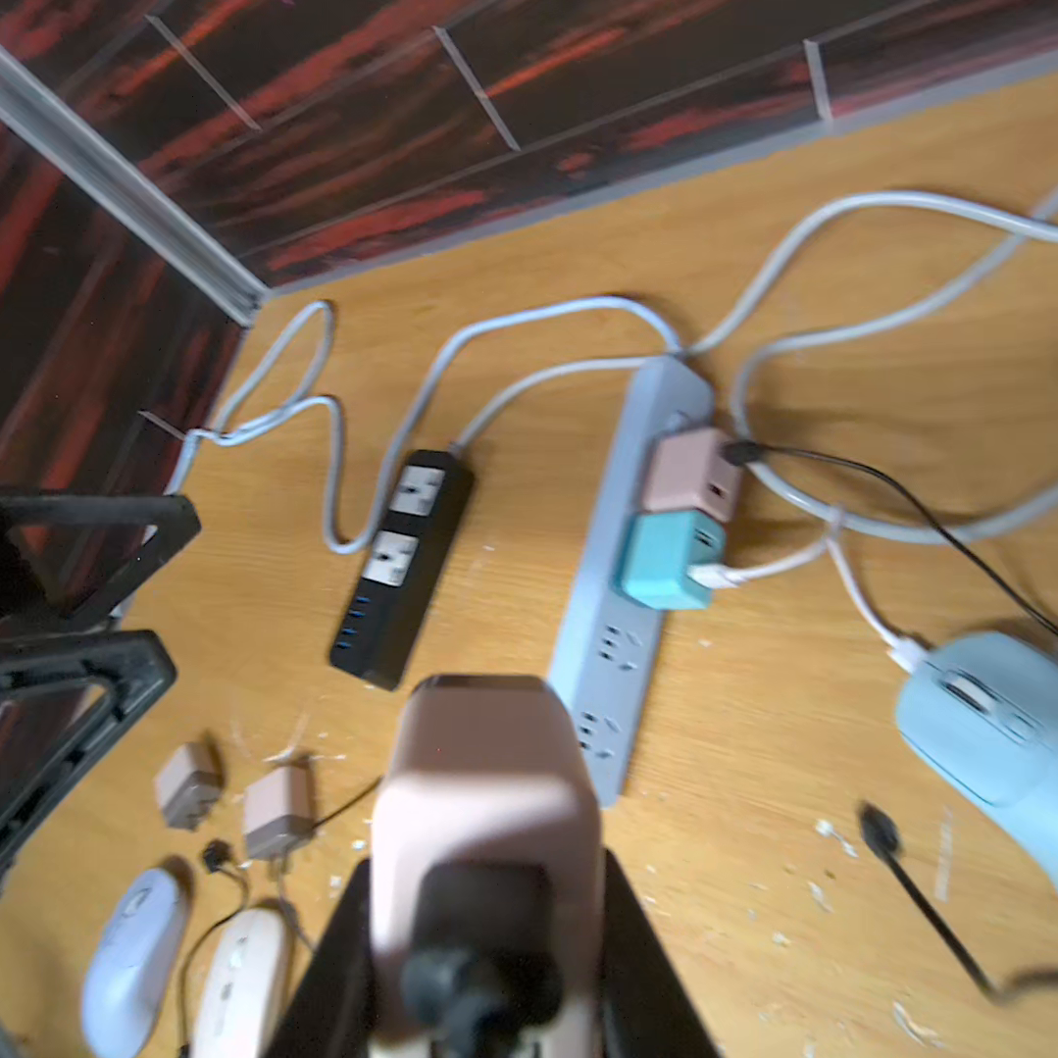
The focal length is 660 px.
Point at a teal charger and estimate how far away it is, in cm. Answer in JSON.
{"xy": [677, 541], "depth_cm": 30.7}
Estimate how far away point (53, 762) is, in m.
0.157
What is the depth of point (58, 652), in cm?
15.2
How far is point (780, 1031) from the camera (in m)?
0.264
